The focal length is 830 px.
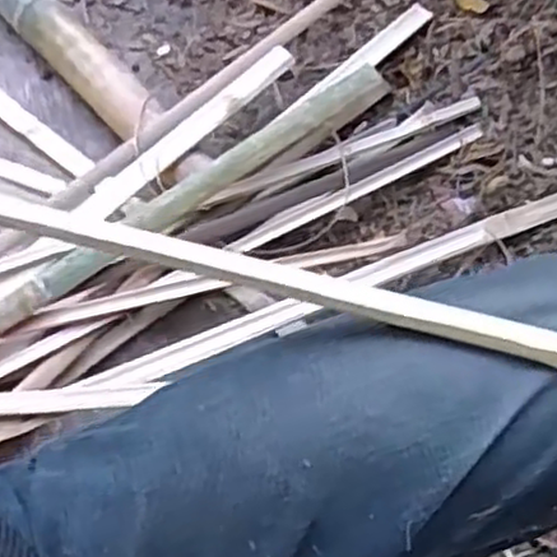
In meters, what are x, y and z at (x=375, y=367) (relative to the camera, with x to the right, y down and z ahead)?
(0.046, 0.043, 0.389)

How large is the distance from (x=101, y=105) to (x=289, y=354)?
631 millimetres

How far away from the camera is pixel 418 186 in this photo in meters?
0.93

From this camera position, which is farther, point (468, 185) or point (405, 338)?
point (468, 185)

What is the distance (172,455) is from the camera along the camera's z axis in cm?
39.5

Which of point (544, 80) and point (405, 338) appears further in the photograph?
point (544, 80)

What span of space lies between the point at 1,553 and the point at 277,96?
727 millimetres

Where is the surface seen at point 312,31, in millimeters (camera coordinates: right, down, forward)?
(43, -297, 1029)

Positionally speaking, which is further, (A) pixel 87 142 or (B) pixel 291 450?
(A) pixel 87 142

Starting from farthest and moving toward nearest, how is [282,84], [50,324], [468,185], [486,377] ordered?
[282,84] → [468,185] → [50,324] → [486,377]

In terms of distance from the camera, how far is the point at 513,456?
1.235ft

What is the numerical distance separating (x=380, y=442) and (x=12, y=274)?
56.3 centimetres

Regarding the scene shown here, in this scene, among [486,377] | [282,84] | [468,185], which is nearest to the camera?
[486,377]

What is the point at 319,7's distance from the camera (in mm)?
1013

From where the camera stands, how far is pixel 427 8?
1009mm

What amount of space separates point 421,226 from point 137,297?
318 millimetres

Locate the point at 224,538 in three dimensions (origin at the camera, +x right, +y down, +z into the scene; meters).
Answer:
(-0.025, 0.124, 0.388)

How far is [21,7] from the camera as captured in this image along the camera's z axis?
1.01 metres

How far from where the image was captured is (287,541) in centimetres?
38.6

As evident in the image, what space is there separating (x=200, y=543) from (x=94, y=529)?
53 millimetres

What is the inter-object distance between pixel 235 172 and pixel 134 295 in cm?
16.5

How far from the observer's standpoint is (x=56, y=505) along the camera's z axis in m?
0.41

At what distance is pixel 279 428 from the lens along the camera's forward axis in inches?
15.20
